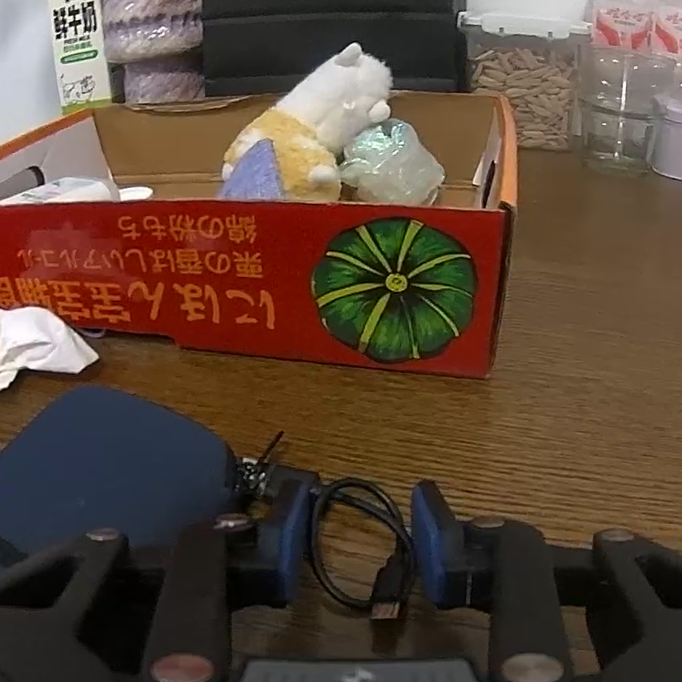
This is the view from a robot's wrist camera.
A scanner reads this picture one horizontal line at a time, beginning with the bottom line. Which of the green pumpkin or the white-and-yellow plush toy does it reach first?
The green pumpkin
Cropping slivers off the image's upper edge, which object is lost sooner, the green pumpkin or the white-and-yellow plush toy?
The white-and-yellow plush toy
